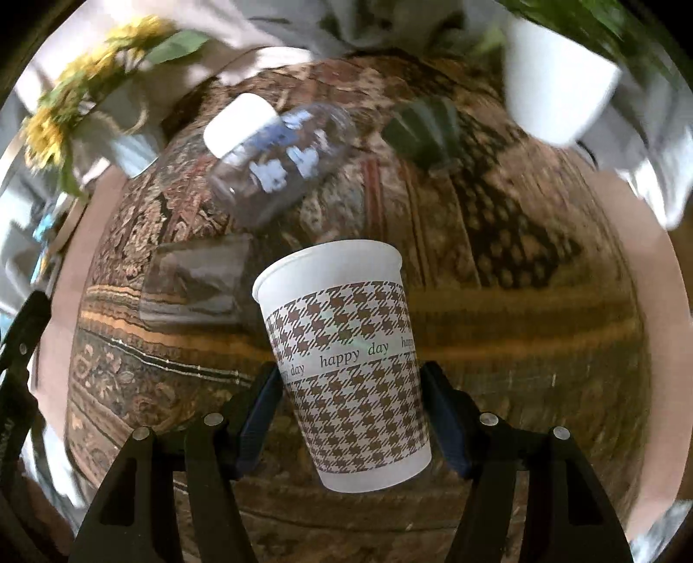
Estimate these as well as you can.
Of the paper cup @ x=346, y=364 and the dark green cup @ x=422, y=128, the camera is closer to the paper cup.
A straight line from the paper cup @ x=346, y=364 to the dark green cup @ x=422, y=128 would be 18.6 cm long.
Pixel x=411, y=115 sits 16.8 cm from the camera.
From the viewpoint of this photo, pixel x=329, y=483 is 8.6 cm away.
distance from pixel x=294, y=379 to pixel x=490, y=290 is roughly 14.6 cm
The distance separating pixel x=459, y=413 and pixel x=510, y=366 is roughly 10.2 cm.
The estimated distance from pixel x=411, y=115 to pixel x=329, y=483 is 23.5 cm.
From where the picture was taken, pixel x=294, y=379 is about 9.2 cm away.
